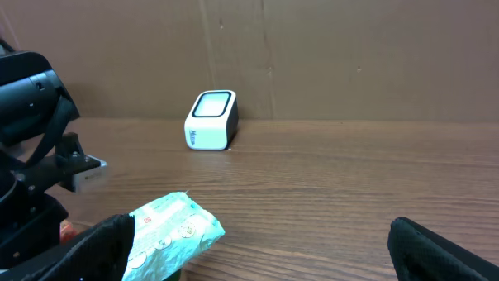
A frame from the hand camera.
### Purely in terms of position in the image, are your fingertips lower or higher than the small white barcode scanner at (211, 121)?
lower

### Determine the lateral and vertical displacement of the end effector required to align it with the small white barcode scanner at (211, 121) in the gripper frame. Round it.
left by 10 cm; down by 13 cm

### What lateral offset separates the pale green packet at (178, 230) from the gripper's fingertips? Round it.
left by 7 cm

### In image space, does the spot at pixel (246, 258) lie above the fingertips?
no

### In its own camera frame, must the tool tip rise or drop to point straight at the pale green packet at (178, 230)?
down

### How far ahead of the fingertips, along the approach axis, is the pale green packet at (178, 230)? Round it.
approx. 9 cm

